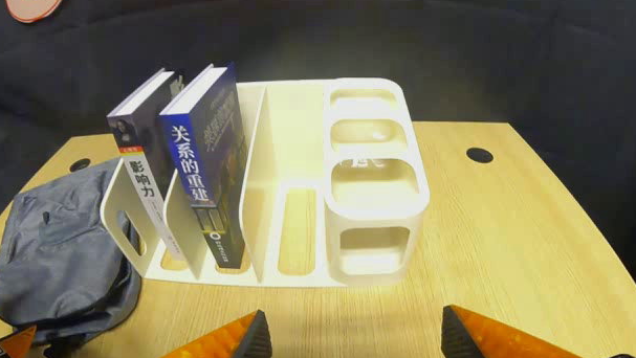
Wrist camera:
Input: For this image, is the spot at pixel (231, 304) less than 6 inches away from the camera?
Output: nope
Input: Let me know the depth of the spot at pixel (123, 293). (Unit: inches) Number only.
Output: 13.8
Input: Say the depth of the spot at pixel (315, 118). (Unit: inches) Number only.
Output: 18.9
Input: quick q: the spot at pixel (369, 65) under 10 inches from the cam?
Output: nope
